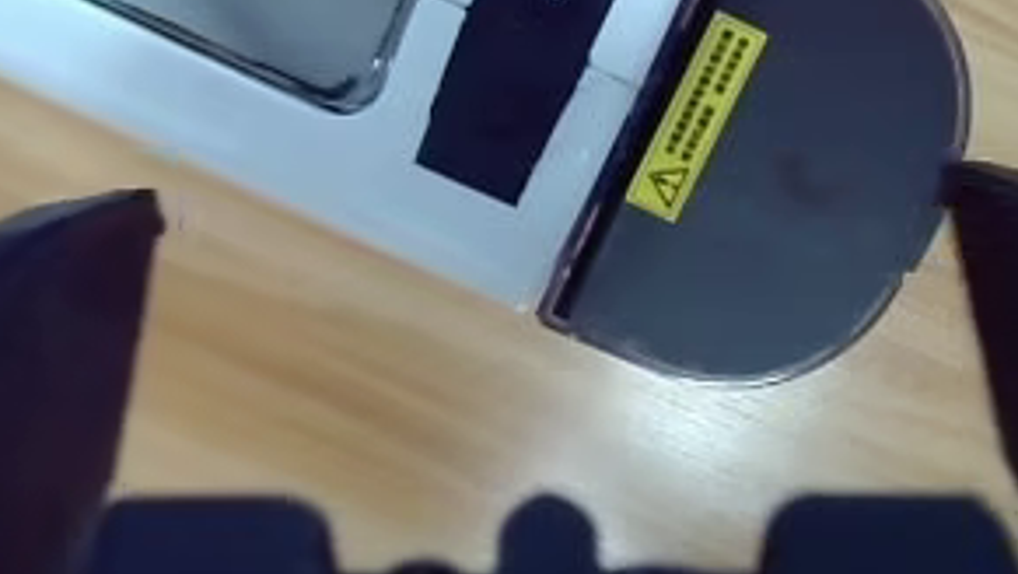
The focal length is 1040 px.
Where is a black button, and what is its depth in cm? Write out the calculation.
Pixel: (519, 61)
Edges: (462, 24), (577, 75)
Size in pixels = sqrt((577 - 462)^2 + (75 - 24)^2) = 126 px
Real size ≈ 2.1 cm
Depth = focal length * real size / size in pixels = 1040 * 2.1 / 126 = 17.3 cm
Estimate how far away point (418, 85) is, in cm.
17.4
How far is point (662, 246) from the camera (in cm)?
22.9
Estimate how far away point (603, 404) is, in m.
0.408
